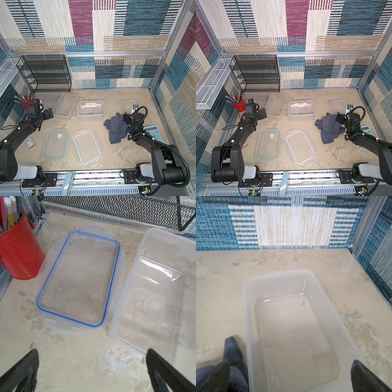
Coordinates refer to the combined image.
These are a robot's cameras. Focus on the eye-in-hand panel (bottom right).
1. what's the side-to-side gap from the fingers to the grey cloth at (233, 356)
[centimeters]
left 9.8
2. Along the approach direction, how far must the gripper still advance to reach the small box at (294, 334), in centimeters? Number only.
13.2
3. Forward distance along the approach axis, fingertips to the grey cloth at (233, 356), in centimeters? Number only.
8.3
